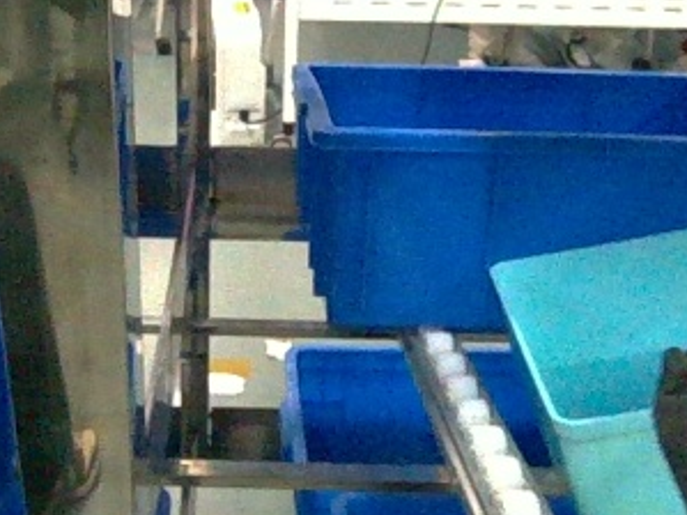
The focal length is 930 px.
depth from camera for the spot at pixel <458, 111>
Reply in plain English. Somewhere near 106.9 centimetres.
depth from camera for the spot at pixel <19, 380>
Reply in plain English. Somewhere near 26.9 centimetres.
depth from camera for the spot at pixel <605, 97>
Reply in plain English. Somewhere near 108.0 centimetres.
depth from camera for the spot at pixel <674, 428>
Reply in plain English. Somewhere near 10.9 centimetres.
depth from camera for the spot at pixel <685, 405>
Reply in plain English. Somewhere near 10.6 centimetres.
